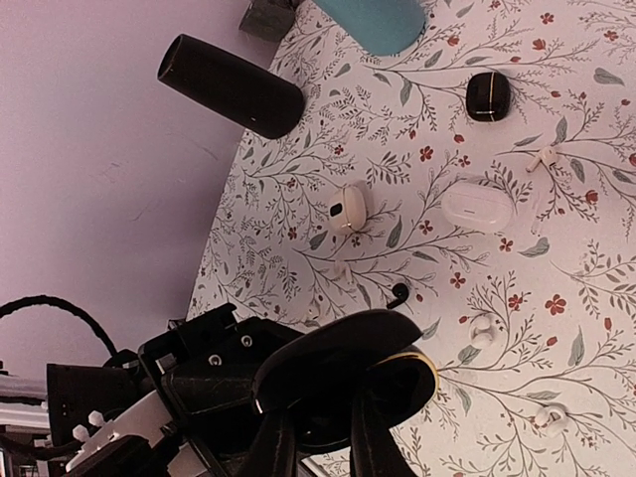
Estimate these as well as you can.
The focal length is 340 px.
Give the depth of point x=484, y=15 relative to the camera.
That's 306 mm.
Work out how far point x=552, y=260 is from the camera's viewpoint.
Roughly 232 mm from the viewpoint.
Identify the one closer to the camera: point x=221, y=77 or point x=517, y=174.
Point x=517, y=174 is closer to the camera.
hey which is further back, point x=534, y=396 or point x=307, y=37
point x=307, y=37
